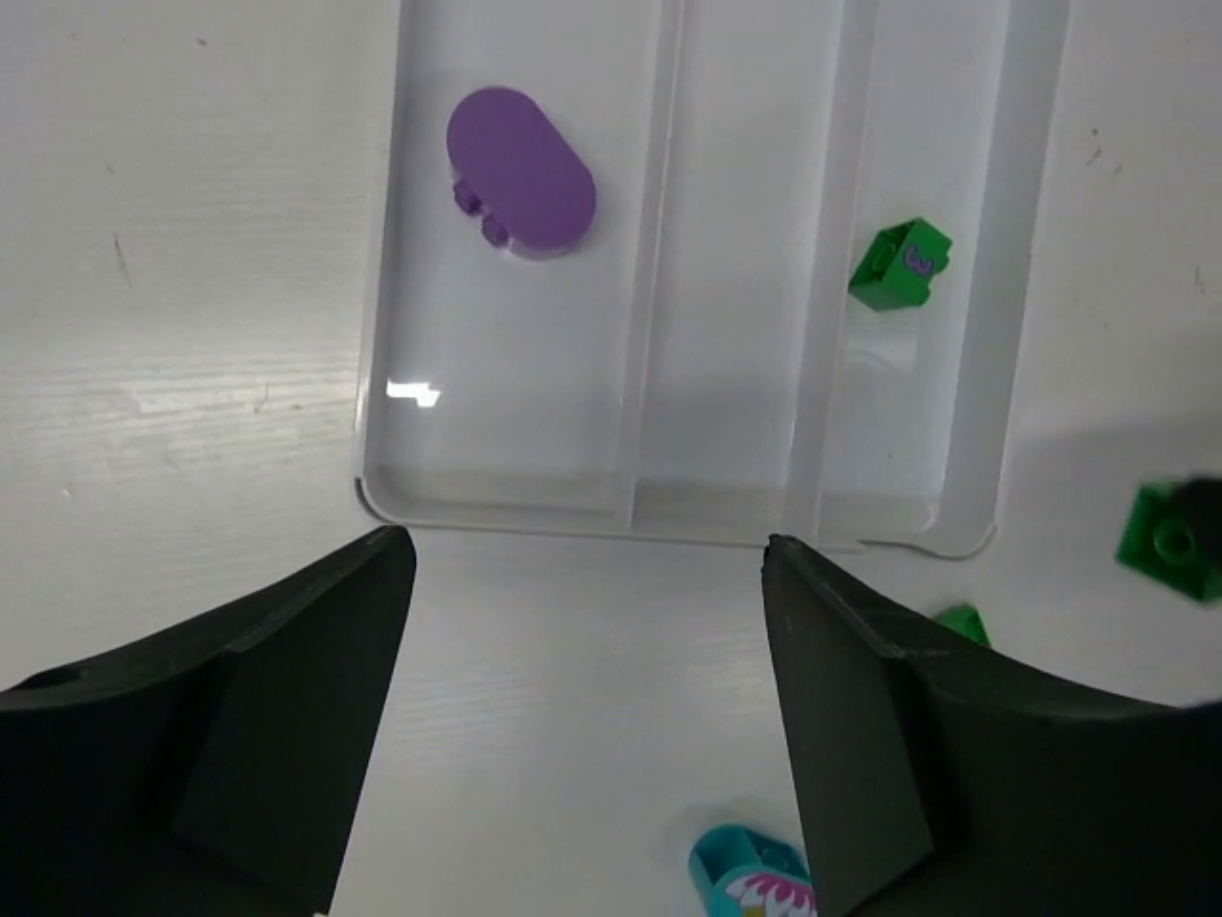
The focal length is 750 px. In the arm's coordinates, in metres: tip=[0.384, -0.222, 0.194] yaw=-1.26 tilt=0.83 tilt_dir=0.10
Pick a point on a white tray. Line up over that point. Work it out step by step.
White tray: at (684, 381)
Where the gripper would land: (510, 473)
Error right in the picture ≈ 0.075 m
Error up in the picture ≈ 0.040 m
Picture right, in the arm's axes = (cos(yaw), sin(yaw)) = (cos(-1.26), sin(-1.26)) = (0.306, -0.952)
Picture up, in the arm's axes = (-sin(yaw), cos(yaw)) = (0.952, 0.306)
Move = error right · picture right + error up · picture up = 0.075 · (0.306, -0.952) + 0.040 · (0.952, 0.306) = (0.061, -0.059) m
New position = tip + move = (0.384, -0.222) + (0.061, -0.059) = (0.445, -0.281) m
Distance to move = √(0.061² + (-0.059)²) = 0.085 m
Already lined up (within 0.02 m)? 0.085 ≥ 0.02, so no
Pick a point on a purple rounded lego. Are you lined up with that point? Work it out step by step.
Purple rounded lego: at (520, 172)
Where the gripper would land: (510, 473)
Error right in the picture ≈ 0.001 m
Error up in the picture ≈ 0.114 m
Picture right, in the arm's axes = (cos(yaw), sin(yaw)) = (cos(-1.26), sin(-1.26)) = (0.306, -0.952)
Picture up, in the arm's axes = (-sin(yaw), cos(yaw)) = (0.952, 0.306)
Move = error right · picture right + error up · picture up = 0.001 · (0.306, -0.952) + 0.114 · (0.952, 0.306) = (0.109, 0.034) m
New position = tip + move = (0.384, -0.222) + (0.109, 0.034) = (0.493, -0.188) m
Distance to move = √(0.109² + 0.034²) = 0.114 m
Lined up (within 0.02 m)? 0.114 ≥ 0.02, so no
